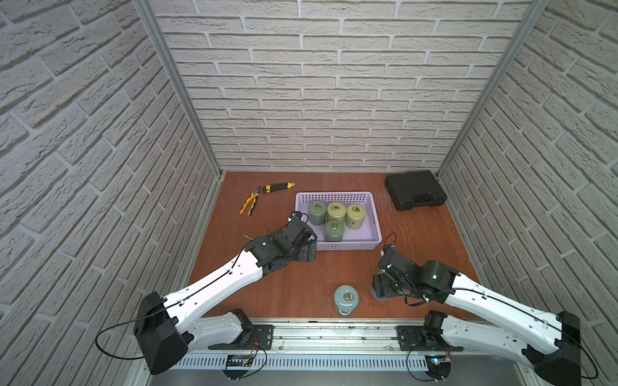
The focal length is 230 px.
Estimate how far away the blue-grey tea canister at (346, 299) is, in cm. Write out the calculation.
True size ≈ 8.1 cm
Opposite edges: (334, 299), (359, 299)
Apparent size = 359 - 334 = 25 px
Depth = focal length × true size / apparent size = 230 × 8.1 / 25 = 74.5 cm
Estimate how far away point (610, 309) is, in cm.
53.5
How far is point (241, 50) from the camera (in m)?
0.817
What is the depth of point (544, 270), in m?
0.691
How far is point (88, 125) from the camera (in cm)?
54.7
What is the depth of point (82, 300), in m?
0.547
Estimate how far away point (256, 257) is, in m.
0.512
